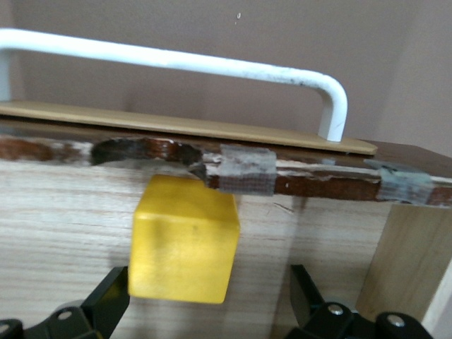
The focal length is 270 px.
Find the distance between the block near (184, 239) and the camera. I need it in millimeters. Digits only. 126
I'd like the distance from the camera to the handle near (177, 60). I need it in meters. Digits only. 0.116
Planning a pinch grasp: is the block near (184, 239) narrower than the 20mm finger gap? No.
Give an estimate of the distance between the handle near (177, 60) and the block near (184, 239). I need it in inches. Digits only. 3.1
